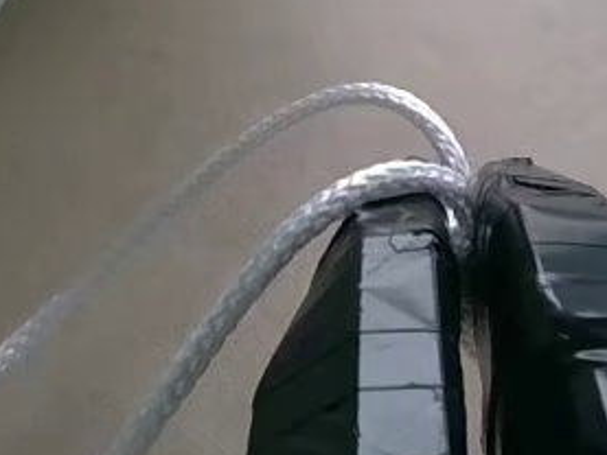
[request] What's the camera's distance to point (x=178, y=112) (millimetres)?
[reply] roughly 147 millimetres
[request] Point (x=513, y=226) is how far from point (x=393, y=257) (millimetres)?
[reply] roughly 11 millimetres
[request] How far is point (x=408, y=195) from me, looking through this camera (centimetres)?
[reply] roughly 9 centimetres
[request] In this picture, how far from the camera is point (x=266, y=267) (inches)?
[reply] roughly 4 inches
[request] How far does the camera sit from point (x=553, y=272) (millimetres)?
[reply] roughly 70 millimetres
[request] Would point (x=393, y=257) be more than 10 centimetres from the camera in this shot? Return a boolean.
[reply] false
